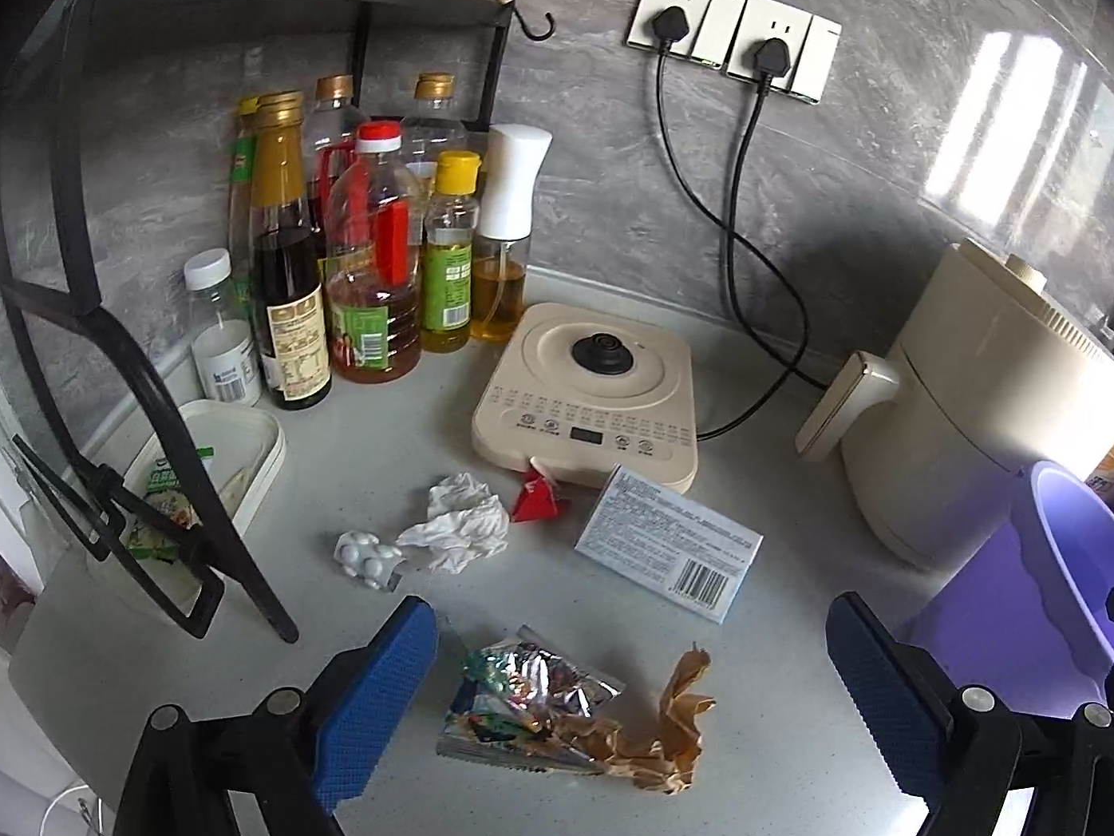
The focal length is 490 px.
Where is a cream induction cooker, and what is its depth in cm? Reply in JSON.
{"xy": [587, 395], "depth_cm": 38.9}
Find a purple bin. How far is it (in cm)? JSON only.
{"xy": [1021, 626], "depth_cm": 19.8}
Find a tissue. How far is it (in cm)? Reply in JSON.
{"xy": [468, 524], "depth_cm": 28.9}
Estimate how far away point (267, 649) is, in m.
0.21
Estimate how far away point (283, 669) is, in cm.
20.5
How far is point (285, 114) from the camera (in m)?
0.19
